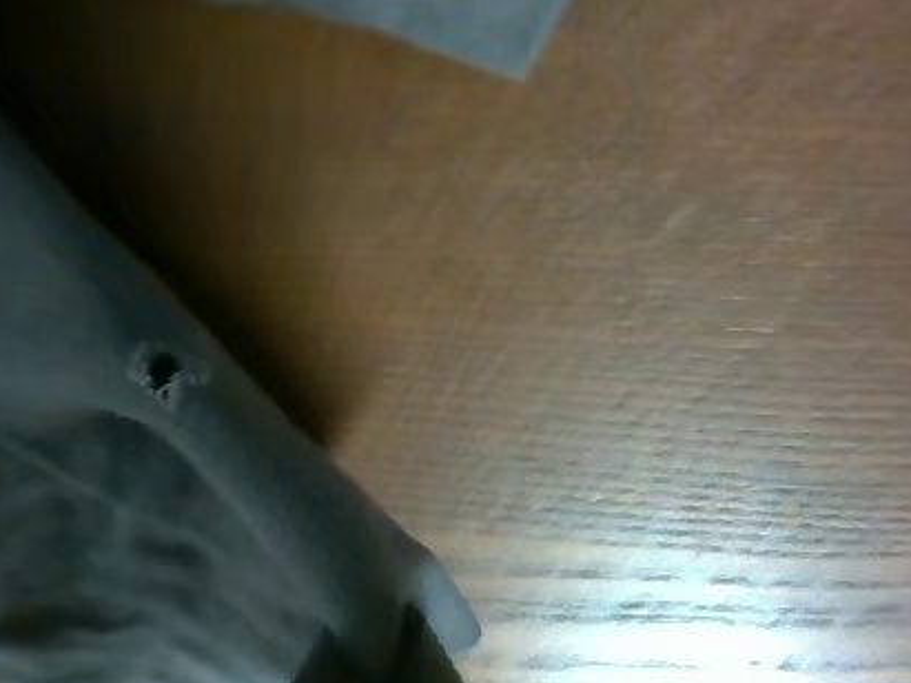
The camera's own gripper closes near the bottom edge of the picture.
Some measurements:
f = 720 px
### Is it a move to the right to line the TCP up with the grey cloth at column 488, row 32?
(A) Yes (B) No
(A)

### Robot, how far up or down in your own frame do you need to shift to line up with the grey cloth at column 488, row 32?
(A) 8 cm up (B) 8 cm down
(A)

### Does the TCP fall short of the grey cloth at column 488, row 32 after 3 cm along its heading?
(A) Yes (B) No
(A)

